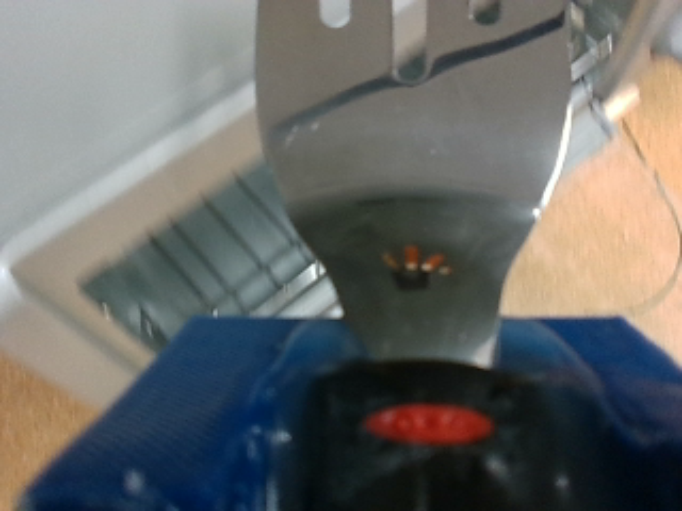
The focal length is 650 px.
pixel (491, 101) depth estimate (centimeters)	9
pixel (486, 105) depth estimate (centimeters)	9
pixel (203, 54) depth estimate (centimeters)	19
pixel (288, 282) depth estimate (centimeters)	29
pixel (201, 248) depth estimate (centimeters)	29
